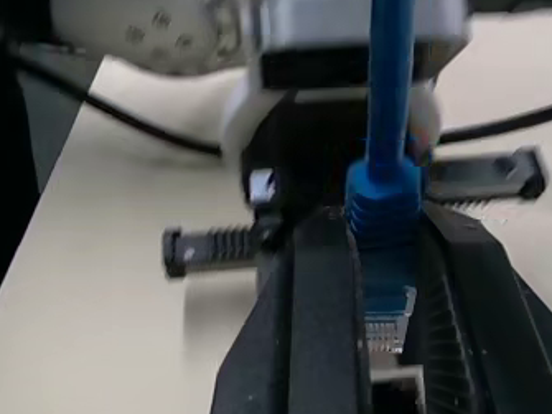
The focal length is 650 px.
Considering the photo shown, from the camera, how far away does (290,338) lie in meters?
0.069

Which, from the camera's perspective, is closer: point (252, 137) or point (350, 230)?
point (350, 230)

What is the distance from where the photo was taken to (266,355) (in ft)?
0.224

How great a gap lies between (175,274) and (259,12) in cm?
8.7

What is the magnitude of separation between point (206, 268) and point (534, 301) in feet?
0.406

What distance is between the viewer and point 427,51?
128mm

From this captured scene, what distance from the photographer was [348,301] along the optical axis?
7.1 cm

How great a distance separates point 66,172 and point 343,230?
0.211 metres

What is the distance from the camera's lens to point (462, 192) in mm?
167

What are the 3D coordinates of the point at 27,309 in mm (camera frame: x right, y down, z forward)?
(-81, 33, 218)

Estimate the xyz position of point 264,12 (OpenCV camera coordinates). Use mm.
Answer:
(-2, -38, 123)

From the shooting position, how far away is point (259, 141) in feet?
0.550

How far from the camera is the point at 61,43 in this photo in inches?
9.48

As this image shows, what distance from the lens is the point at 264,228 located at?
16.8 centimetres

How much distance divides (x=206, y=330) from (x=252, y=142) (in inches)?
2.56

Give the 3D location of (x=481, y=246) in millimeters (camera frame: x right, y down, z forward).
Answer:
(25, 5, 77)

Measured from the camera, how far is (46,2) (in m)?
0.224

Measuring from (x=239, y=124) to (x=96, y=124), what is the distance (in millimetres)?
145

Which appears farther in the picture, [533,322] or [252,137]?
[252,137]
